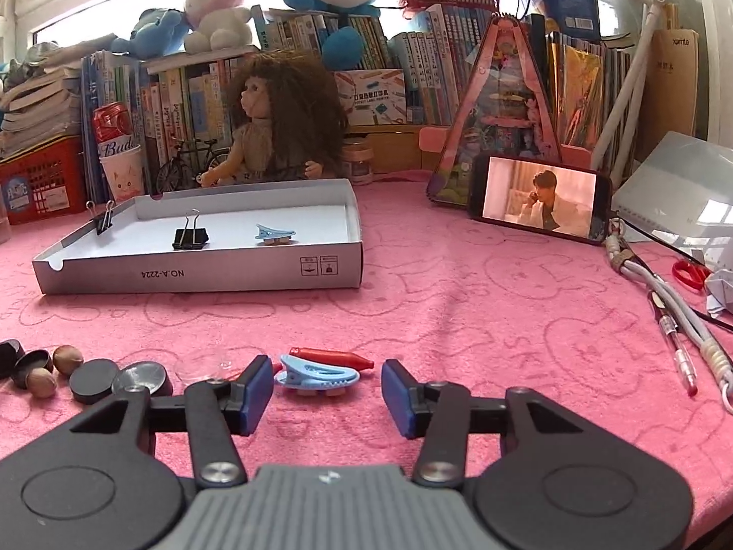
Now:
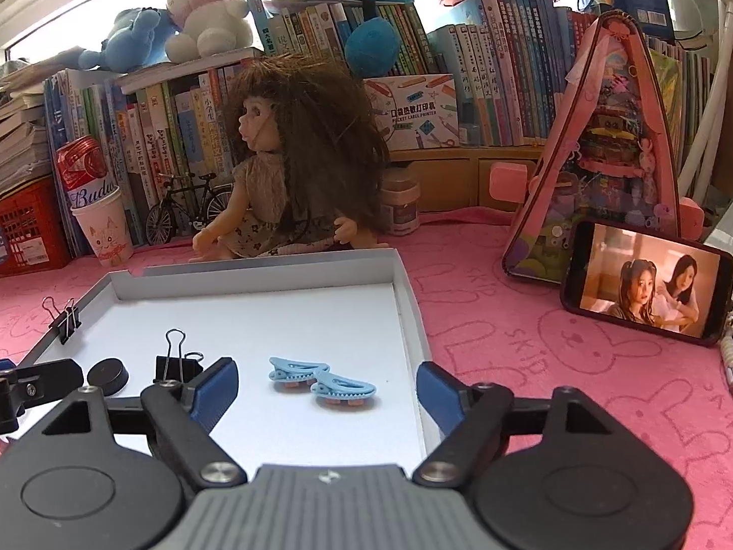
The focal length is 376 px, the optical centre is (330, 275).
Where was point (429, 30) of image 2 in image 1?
[388, 37]
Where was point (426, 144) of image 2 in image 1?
[380, 121]
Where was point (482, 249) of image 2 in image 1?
[418, 192]
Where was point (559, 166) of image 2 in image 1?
[463, 120]
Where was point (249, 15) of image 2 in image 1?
[251, 20]
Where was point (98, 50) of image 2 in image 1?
[127, 39]
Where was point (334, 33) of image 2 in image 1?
[315, 38]
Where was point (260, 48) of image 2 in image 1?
[258, 46]
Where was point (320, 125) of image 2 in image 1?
[299, 97]
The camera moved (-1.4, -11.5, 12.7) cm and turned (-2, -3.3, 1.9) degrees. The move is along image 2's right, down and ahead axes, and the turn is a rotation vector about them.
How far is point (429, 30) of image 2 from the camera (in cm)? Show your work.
Match in image 1: (388, 37)
Lens distortion: too large to triangulate
Estimated depth ≈ 44.6 cm
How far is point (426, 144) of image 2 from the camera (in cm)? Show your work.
Match in image 1: (380, 121)
Lens distortion: too large to triangulate
Estimated depth ≈ 45.5 cm
